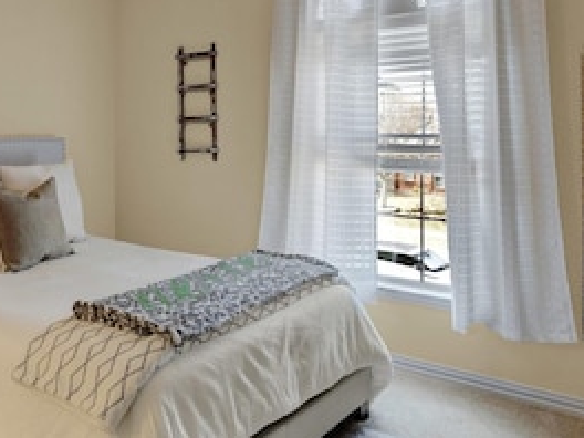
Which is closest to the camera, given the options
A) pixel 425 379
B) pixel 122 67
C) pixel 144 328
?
pixel 144 328

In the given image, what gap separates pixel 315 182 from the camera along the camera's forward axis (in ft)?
12.3

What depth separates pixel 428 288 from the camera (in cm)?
381

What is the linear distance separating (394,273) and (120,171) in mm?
2046

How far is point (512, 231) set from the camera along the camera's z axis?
3371 millimetres

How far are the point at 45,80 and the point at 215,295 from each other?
239 centimetres

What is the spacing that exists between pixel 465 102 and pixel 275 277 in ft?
4.62

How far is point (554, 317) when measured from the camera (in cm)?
337

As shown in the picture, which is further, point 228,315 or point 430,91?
point 430,91

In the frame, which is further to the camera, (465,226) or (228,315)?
(465,226)

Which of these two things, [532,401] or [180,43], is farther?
[180,43]

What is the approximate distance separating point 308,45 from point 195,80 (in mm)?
890

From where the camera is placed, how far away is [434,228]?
3.85 metres

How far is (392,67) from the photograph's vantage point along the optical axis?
3.68m

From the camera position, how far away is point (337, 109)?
3629 millimetres

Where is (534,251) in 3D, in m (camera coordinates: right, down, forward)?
(1.06, 0.12, 3.33)

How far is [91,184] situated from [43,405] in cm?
272

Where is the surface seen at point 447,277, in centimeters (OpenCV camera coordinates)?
(79, 29, 384)

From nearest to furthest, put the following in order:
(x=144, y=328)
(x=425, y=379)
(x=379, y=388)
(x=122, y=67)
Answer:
(x=144, y=328)
(x=379, y=388)
(x=425, y=379)
(x=122, y=67)

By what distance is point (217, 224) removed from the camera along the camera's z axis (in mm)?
4203

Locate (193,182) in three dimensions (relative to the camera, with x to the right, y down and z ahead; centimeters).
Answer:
(-69, -26, 425)

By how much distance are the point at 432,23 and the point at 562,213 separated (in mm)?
1089

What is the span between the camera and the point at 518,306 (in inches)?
134
